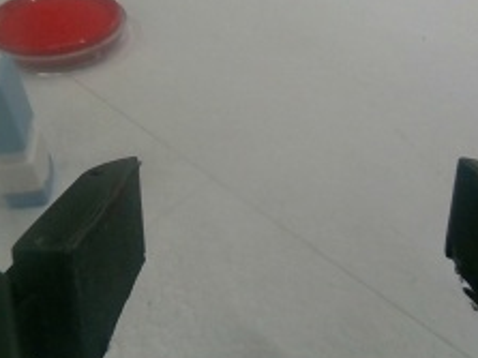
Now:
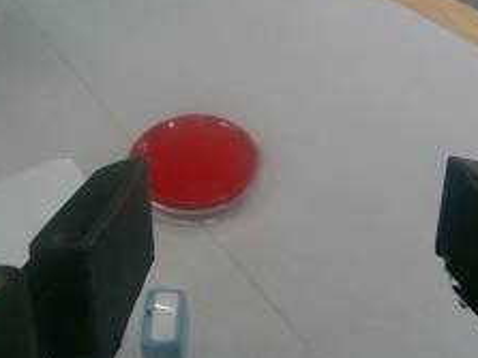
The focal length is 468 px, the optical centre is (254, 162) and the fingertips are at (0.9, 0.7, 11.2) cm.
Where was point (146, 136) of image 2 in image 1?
[3, 7]
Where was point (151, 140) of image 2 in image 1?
[8, 10]
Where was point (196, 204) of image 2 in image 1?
[55, 53]
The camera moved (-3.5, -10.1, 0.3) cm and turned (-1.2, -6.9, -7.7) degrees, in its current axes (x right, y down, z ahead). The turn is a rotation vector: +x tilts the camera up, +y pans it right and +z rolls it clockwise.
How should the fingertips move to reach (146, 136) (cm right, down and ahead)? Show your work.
Same point in image 1: (3, 7)
Lens distortion: small
Without the rotation = (3, 7) rotated by (1.2, 6.9, 7.7) degrees = (92, -23)
Parallax in y = -23 - 136 = -159 px
Pixels from centre = -23 - 162 = -185 px
Depth = (focal length * move down - pixels from centre * move ahead) / parallax = (468 * (-10.1) - (-185) * 0.3) / (-159) = (-4726.8 - (-55.5)) / (-159) = -4671.3 / (-159) = 29.4 cm
Right of the camera = (x - centre x) * depth / focal length = (146 - 254) * 29.4 / 468 = -6.8 cm
Down from the camera = (y - centre y) * depth / focal length = (136 - 162) * 29.4 / 468 = -1.6 cm
Offset = (right, down, depth) - fingertips = (-6.8, -1.6, 29.4) - (0.9, 0.7, 11.2) = (-7.7, -2.3, 18.2) cm
If I closed now, would that point be between the fingertips? no
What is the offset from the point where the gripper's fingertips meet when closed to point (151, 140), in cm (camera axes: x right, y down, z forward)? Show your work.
Same point in image 1: (8, 10)
Lens distortion: small
Without the rotation = (8, 10) rotated by (1.2, 6.9, 7.7) degrees = (96, -20)
Parallax in y = -20 - 140 = -160 px
Pixels from centre = -20 - 162 = -182 px
Depth = (focal length * move down - pixels from centre * move ahead) / parallax = (468 * (-10.1) - (-182) * 0.3) / (-160) = (-4726.8 - (-54.6)) / (-160) = -4672.2 / (-160) = 29.2 cm
Right of the camera = (x - centre x) * depth / focal length = (151 - 254) * 29.2 / 468 = -6.4 cm
Down from the camera = (y - centre y) * depth / focal length = (140 - 162) * 29.2 / 468 = -1.4 cm
Offset = (right, down, depth) - fingertips = (-6.4, -1.4, 29.2) - (0.9, 0.7, 11.2) = (-7.3, -2.1, 18.0) cm
If I closed now, would that point be between the fingertips? no
